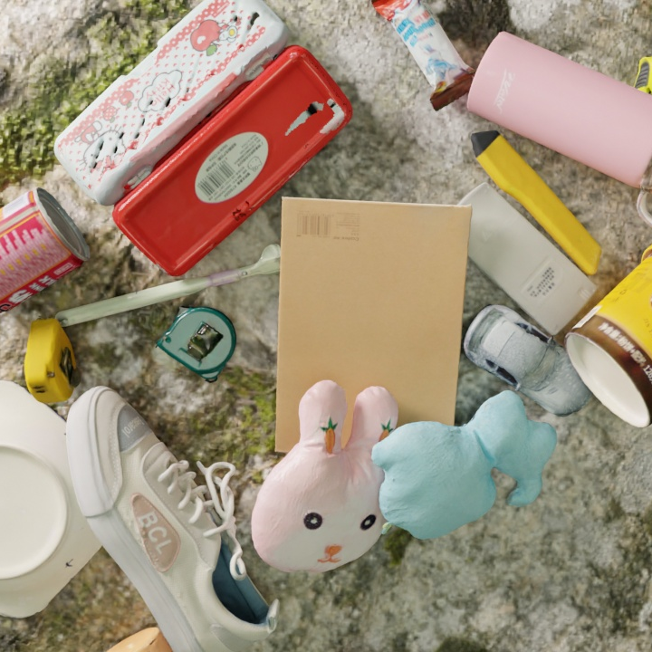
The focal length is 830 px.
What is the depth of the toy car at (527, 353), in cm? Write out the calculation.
Opposite edges: (470, 323), (589, 400)
True size ≈ 11.7 cm
Size in pixels = √((589 - 470)² + (400 - 323)²) = 142 px
Distance from the camera = focal length · true size / size in pixels = 830 · 11.7 / 142 = 68.4 cm
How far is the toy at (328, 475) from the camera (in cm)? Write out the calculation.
Opposite edges: (321, 380), (321, 572)
True size ≈ 15.3 cm
Size in pixels = 572 - 380 = 192 px
Distance from the camera = focal length · true size / size in pixels = 830 · 15.3 / 192 = 66.1 cm
